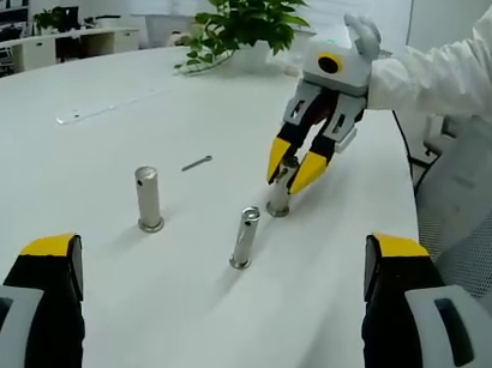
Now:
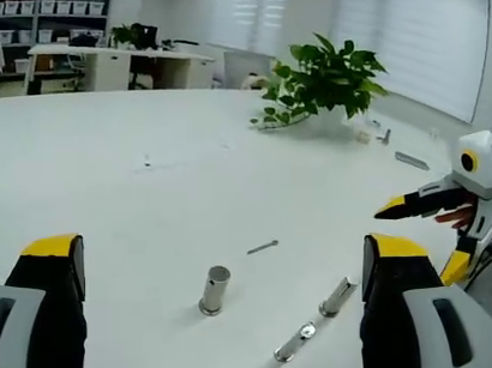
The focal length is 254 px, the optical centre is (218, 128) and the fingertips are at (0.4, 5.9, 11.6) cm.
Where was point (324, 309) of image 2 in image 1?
[273, 209]
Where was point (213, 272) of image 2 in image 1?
[138, 172]
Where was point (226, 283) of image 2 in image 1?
[154, 180]
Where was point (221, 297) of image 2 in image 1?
[159, 209]
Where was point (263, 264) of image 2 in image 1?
[198, 177]
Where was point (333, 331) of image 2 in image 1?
[286, 229]
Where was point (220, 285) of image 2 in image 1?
[149, 185]
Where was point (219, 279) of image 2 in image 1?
[145, 176]
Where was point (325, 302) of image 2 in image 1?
[270, 202]
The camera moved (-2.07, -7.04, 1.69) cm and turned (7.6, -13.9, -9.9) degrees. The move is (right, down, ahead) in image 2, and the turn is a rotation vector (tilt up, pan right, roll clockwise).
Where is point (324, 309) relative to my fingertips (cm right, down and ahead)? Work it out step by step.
In image 1: (273, 209)
Lens distortion: too large to triangulate
Depth: about 21.8 cm
Right of the camera: about 12.2 cm
Down from the camera: about 20.9 cm
From the fingertips = (right, down, depth) - fingertips = (12.2, 20.9, 21.8) - (0.4, 5.9, 11.6) = (11.8, 15.0, 10.2) cm
Between the fingers? no
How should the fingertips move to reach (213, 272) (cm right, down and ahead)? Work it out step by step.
In image 1: (138, 172)
Lens distortion: too large to triangulate
Depth: about 20.3 cm
Right of the camera: about -0.5 cm
Down from the camera: about 13.0 cm
From the fingertips = (right, down, depth) - fingertips = (-0.5, 13.0, 20.3) - (0.4, 5.9, 11.6) = (-0.9, 7.1, 8.7) cm
Between the fingers? no
